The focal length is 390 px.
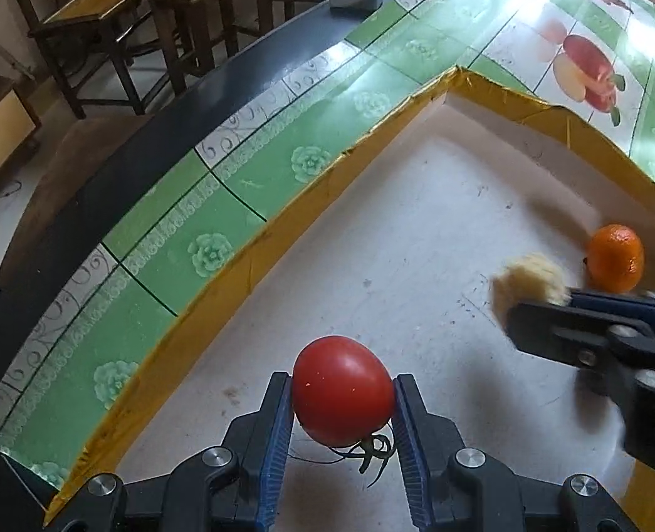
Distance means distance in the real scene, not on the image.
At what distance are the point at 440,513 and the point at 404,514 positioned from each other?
7.9cm

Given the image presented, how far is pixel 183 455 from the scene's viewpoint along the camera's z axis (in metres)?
0.13

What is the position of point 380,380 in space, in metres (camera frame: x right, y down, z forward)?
(0.015, 0.033, 0.109)

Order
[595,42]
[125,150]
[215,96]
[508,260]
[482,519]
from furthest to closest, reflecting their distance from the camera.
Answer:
[595,42], [215,96], [125,150], [508,260], [482,519]

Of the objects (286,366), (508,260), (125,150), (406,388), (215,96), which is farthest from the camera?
(215,96)

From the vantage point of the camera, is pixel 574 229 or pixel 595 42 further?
pixel 595 42

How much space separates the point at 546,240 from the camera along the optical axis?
0.18m

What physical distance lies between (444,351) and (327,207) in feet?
0.27

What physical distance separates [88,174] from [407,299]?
24.38 inches

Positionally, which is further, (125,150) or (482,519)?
(125,150)

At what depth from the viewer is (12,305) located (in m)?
0.15

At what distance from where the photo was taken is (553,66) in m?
0.23

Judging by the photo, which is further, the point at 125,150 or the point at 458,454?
the point at 125,150

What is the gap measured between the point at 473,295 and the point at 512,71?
179mm

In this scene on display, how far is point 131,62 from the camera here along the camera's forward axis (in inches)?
56.83

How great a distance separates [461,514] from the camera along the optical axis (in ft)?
0.20

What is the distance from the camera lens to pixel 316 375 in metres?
0.11

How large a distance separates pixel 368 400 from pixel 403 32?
0.803 feet

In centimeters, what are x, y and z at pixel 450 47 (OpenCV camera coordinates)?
(8.5, -15.6, 23.2)

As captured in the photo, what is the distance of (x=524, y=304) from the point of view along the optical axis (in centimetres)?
12.0

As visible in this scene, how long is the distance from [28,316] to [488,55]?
1.077ft

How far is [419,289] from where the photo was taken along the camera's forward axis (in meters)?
0.17

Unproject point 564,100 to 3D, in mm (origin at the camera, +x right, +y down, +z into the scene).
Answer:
(174, -128, 231)
